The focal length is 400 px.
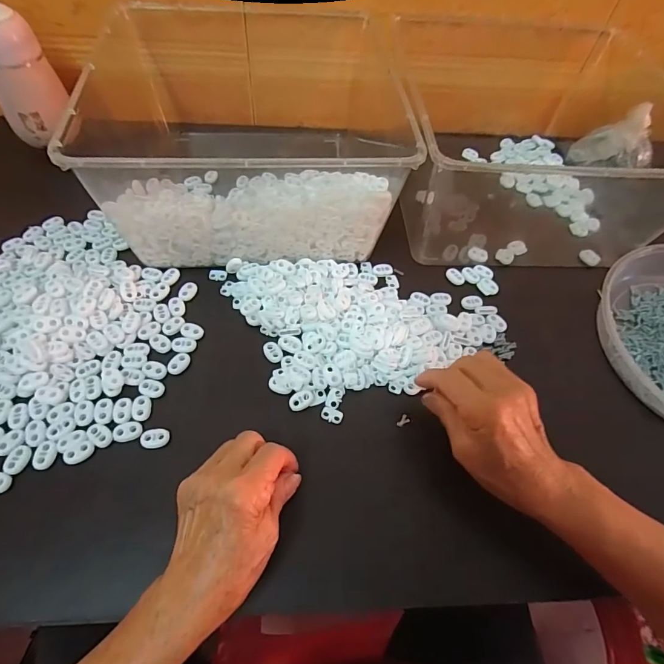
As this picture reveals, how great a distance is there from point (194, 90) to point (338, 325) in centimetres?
41.8

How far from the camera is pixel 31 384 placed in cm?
33.8

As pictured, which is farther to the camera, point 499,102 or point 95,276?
point 499,102

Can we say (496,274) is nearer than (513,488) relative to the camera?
No

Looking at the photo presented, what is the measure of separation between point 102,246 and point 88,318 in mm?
105

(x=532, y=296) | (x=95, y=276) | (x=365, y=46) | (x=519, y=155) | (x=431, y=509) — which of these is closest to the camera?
(x=431, y=509)

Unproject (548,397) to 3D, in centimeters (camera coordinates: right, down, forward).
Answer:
(20.7, 6.3, 39.0)

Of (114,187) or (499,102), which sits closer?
(114,187)

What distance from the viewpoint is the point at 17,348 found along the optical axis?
0.352m

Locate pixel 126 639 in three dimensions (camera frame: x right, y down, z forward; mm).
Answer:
(-118, 176, 227)

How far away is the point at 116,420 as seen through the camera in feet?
1.099

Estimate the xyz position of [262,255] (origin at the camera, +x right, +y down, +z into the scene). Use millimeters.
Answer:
(-75, -81, 428)

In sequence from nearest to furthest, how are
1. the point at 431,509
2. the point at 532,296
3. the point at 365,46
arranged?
1. the point at 431,509
2. the point at 532,296
3. the point at 365,46

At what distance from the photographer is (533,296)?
44.9 centimetres

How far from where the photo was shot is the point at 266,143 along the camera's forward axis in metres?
0.602

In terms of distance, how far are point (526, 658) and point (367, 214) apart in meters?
0.518

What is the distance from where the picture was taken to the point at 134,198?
38.6cm

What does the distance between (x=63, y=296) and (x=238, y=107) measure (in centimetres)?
36.9

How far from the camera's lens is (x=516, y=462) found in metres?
0.274

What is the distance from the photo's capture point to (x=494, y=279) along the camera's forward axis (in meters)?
0.457

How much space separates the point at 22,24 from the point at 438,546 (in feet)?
2.260

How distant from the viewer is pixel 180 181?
0.503 meters

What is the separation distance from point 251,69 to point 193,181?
17.8 cm
